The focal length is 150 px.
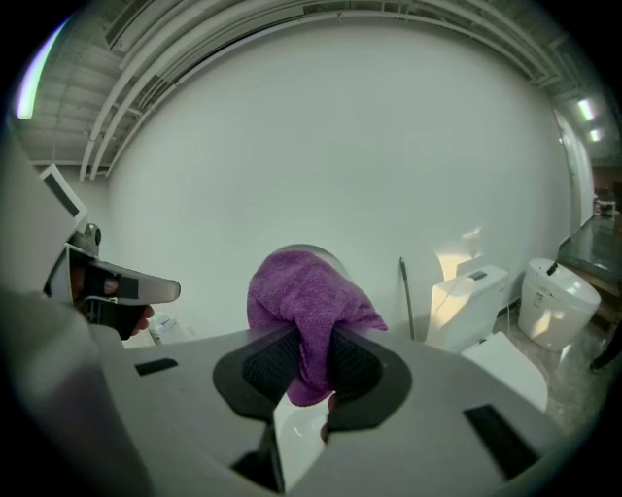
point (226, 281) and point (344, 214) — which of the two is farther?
point (226, 281)

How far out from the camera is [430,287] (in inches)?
29.09

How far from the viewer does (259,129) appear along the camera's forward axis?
27.05 inches

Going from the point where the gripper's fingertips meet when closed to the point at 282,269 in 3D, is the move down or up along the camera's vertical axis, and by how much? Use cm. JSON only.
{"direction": "up", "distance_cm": 3.6}

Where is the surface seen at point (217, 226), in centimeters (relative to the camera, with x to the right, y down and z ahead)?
(-61.4, -13.2, 83.0)

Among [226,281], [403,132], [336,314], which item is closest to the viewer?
[336,314]

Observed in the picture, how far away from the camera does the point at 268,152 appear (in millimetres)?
711

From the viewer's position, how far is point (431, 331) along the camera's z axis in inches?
19.51

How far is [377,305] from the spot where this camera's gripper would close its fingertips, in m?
0.844

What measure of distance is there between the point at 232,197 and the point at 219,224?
0.196 meters

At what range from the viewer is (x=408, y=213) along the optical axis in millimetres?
683

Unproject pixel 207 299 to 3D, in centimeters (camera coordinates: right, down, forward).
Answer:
(-82.6, 40.3, 96.0)

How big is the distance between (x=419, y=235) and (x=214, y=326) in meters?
1.619

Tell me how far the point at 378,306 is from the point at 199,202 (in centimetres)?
131.7

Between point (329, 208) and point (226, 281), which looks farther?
point (226, 281)

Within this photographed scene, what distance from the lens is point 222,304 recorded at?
0.946m

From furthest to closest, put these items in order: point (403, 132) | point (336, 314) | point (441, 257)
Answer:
point (441, 257), point (403, 132), point (336, 314)

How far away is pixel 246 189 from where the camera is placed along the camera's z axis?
2.509 ft

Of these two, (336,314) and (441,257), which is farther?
(441,257)

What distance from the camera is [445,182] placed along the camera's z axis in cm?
61.6

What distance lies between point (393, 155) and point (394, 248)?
19.33 inches

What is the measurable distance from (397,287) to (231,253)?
1011 mm

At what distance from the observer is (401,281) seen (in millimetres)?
755

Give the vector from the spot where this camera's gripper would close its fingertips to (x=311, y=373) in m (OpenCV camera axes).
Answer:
(0.005, 0.044, -0.013)

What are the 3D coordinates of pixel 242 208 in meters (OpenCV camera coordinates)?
(-0.415, -0.228, 0.788)

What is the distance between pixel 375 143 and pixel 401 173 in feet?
0.677

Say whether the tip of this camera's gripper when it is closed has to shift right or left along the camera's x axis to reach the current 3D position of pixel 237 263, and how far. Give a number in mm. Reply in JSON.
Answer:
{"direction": "left", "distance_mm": 473}
